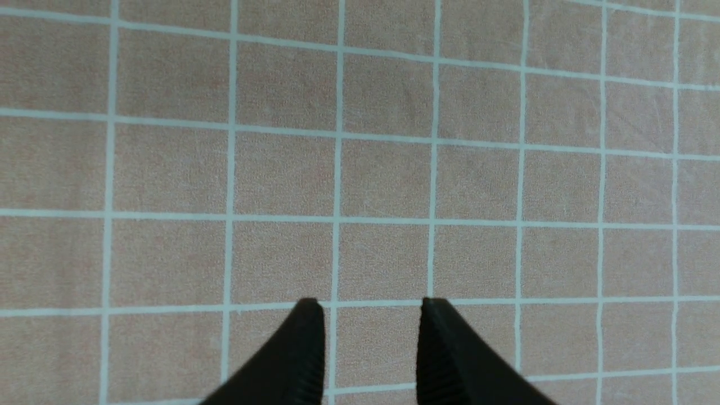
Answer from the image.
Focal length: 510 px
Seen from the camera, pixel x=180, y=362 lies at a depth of 8.8 inches.
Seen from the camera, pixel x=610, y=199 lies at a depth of 11.1 inches.
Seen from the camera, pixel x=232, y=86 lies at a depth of 9.0 inches.
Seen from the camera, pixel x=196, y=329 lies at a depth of 8.8 inches.
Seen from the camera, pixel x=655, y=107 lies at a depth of 11.4 inches.
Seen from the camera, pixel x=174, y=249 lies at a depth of 8.8 inches.
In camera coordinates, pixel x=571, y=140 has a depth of 10.9 inches.
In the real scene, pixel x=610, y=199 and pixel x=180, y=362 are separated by 9.3 inches, point to point.
